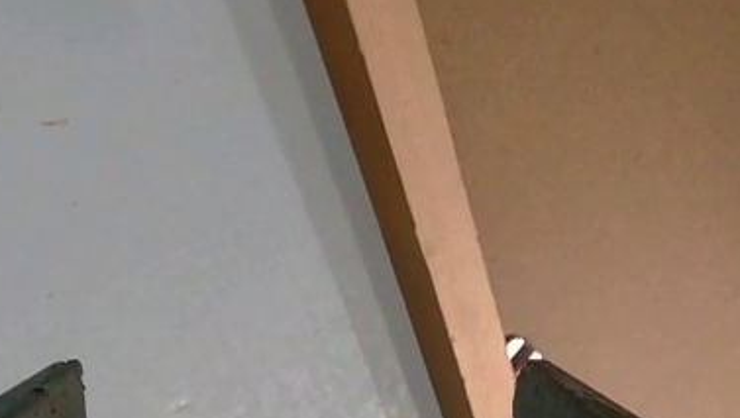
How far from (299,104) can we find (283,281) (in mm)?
42

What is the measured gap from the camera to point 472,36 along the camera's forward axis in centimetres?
19.6

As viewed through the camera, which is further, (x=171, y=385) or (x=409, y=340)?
(x=409, y=340)

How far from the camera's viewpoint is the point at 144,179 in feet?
0.574

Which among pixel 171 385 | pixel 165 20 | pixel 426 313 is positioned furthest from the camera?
pixel 426 313

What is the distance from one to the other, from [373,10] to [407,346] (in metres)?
0.095

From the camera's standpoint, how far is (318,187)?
198 mm

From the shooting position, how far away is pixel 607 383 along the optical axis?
0.866 ft

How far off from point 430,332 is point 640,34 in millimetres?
93

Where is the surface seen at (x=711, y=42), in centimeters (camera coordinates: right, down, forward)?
(9.2, -4.4, 23.9)

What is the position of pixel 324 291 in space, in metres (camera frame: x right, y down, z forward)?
(-0.011, 0.021, 0.208)

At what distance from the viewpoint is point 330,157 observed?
0.646 ft

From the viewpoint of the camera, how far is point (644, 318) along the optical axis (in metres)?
0.264

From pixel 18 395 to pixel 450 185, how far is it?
0.109 metres

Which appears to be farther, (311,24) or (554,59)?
(554,59)

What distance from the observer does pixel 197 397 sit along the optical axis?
199mm

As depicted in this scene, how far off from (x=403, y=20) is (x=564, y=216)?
8.0 centimetres

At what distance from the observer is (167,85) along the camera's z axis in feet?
0.561

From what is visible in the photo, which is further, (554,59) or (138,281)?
(554,59)

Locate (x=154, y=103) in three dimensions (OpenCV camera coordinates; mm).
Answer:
(-44, -21, 171)

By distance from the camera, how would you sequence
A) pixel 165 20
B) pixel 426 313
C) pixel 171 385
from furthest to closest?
pixel 426 313
pixel 171 385
pixel 165 20

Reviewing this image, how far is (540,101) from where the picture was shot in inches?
8.41
